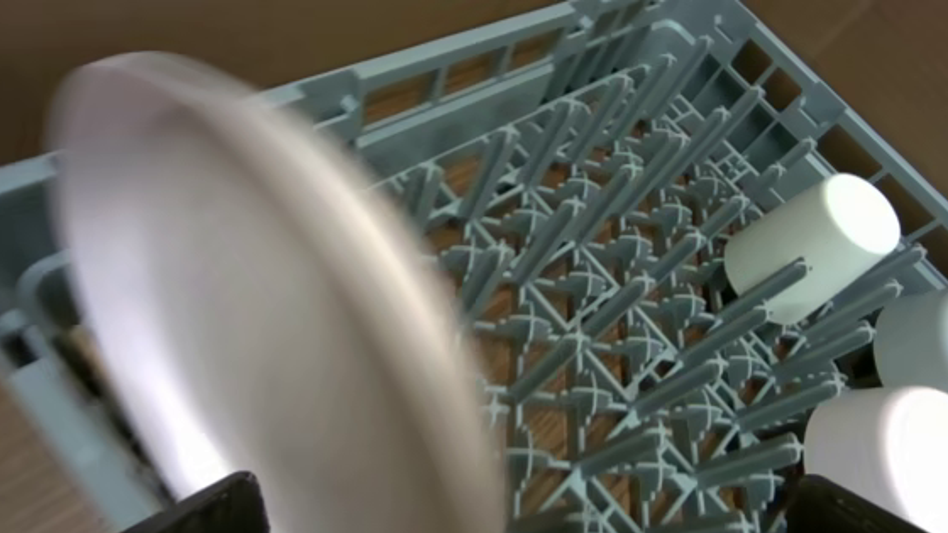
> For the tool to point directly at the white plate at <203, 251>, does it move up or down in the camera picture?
up
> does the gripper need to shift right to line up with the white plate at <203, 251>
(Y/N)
N
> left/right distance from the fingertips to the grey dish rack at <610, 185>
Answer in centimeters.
5.4 centimetres right
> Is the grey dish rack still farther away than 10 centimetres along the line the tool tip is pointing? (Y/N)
Y
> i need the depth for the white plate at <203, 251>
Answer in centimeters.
16.4 centimetres
